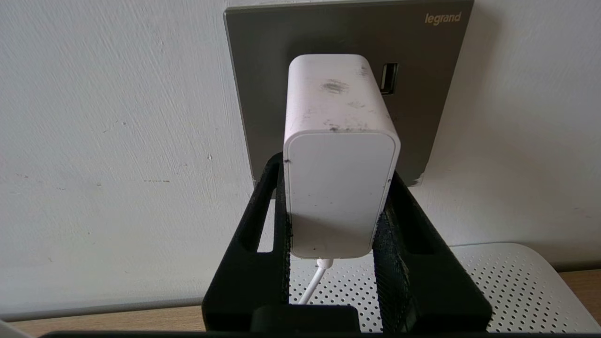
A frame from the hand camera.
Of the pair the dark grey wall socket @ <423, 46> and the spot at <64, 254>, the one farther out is the spot at <64, 254>.
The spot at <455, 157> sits 6 inches from the camera.
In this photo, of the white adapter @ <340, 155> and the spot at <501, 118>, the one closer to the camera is the white adapter @ <340, 155>.
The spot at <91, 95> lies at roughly 5 inches from the camera.
